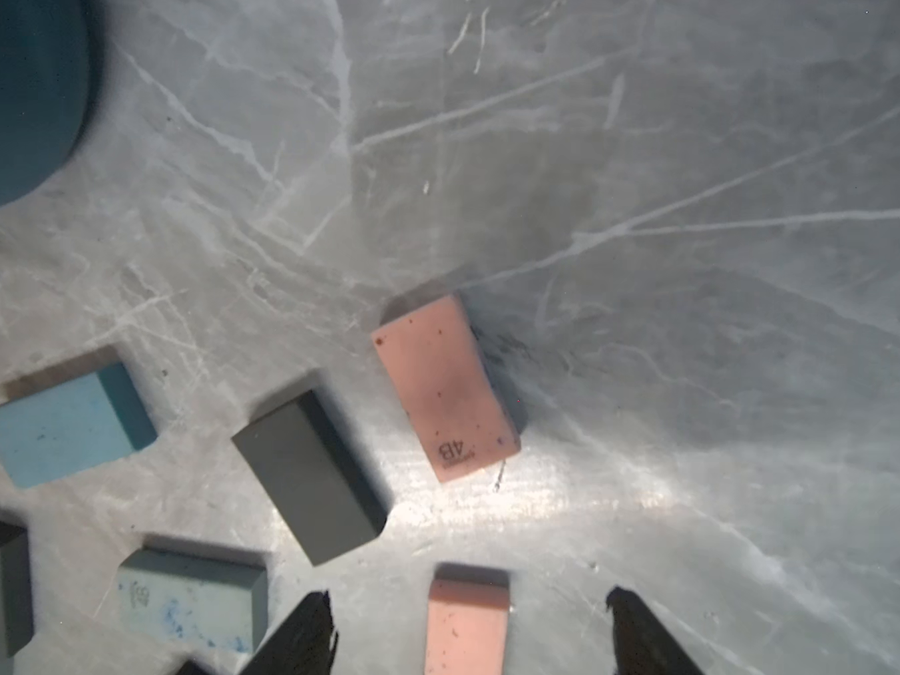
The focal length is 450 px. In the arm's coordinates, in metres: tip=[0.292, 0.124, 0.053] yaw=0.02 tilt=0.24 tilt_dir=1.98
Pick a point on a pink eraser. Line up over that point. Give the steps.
Pink eraser: at (465, 654)
Where the gripper would land: (487, 504)
Offset right in the image ≈ -0.006 m
Offset up in the image ≈ -0.044 m
Image right, in the arm's axes = (cos(yaw), sin(yaw)) = (cos(0.02), sin(0.02)) = (1.000, 0.020)
Image up, in the arm's axes = (-sin(yaw), cos(yaw)) = (-0.020, 1.000)
Move = offset right × image right + offset up × image up = -0.006 × (1.000, 0.020) + (-0.044) × (-0.020, 1.000) = (-0.005, -0.044) m
Target = tip + move = (0.292, 0.124) + (-0.005, -0.044) = (0.287, 0.080) m
Length of the move = √((-0.005)² + (-0.044)²) = 0.044 m
Lined up to begin with (within 0.02 m)? 0.044 ≥ 0.02, so no
